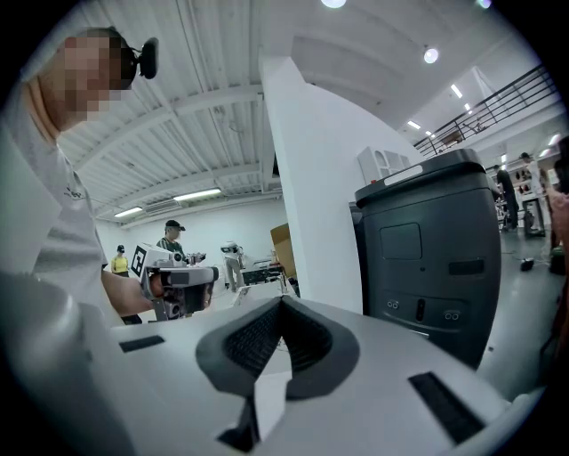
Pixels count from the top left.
* **the spot at (402, 193) vs the spot at (198, 271) depth delta:** 0.2 m
* **the spot at (241, 186) camera depth:** 3.5 m
* **closer one (the spot at (225, 222), the spot at (289, 109)):** the spot at (289, 109)
